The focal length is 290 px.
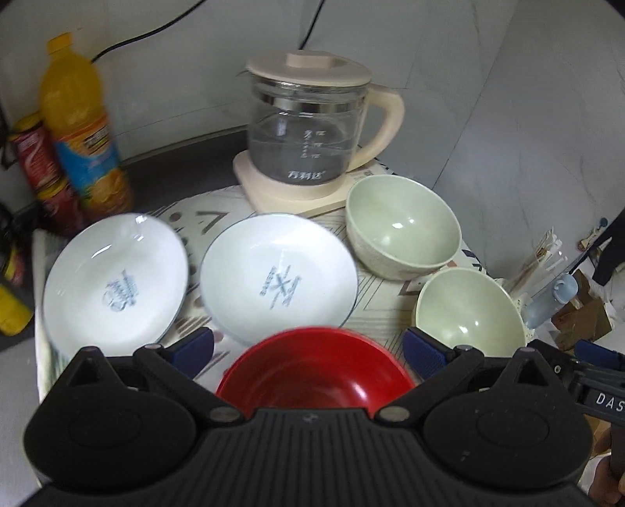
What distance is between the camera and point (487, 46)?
0.54m

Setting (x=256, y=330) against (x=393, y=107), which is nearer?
(x=256, y=330)

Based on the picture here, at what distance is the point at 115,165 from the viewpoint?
0.996ft

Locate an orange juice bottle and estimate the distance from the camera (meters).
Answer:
(81, 129), 0.228 meters

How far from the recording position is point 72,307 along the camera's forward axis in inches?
10.52

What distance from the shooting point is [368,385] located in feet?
0.79

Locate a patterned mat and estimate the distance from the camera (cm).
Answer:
[385,307], 34.1 cm

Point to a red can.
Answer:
(39,164)

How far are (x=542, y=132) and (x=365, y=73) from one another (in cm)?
70.4

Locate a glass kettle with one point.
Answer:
(308, 136)

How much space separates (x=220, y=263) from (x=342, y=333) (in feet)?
0.55

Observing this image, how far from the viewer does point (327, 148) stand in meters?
0.33

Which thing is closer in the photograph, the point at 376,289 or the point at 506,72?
the point at 376,289

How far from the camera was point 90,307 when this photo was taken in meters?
0.28

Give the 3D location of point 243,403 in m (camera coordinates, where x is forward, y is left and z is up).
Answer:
(0.217, 0.054, -0.119)

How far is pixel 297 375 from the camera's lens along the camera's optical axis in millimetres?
248

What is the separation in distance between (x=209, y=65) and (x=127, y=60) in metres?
0.12

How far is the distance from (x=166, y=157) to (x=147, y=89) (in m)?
0.12

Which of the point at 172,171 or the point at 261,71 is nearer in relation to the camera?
the point at 261,71

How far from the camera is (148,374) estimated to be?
75 millimetres

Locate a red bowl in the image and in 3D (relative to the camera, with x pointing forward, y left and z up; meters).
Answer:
[314, 374], at (0.251, -0.005, -0.104)

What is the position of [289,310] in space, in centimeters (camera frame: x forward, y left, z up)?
(32.4, 2.2, -5.6)
